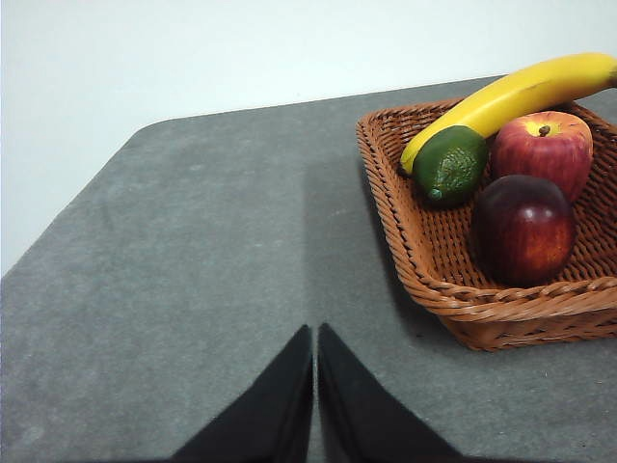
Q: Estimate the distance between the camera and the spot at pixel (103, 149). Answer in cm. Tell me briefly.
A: That's 73.3 cm.
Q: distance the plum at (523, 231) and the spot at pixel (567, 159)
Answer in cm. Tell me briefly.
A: Around 8.7 cm, point to point.
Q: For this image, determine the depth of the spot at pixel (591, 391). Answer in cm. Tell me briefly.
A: 22.7 cm.
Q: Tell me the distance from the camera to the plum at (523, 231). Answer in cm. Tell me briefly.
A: Close to 25.5 cm.
